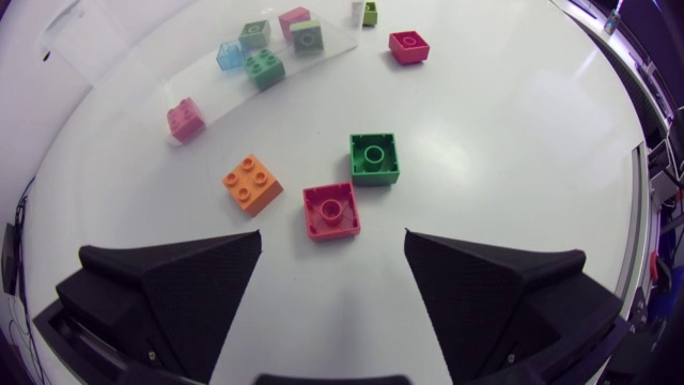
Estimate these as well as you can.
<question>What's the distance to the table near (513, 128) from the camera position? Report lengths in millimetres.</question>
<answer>Looks like 186 millimetres.</answer>
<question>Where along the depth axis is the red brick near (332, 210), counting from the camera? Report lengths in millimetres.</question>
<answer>Estimated at 155 millimetres.</answer>
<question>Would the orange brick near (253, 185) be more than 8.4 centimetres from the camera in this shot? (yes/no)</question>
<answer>Yes.</answer>
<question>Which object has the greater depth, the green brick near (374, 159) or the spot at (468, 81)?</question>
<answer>The spot at (468, 81) is further away.</answer>
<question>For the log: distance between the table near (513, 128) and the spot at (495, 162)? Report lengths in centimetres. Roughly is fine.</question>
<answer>roughly 5 centimetres</answer>
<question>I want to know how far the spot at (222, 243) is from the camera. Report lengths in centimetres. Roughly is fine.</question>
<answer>Looks like 7 centimetres.</answer>
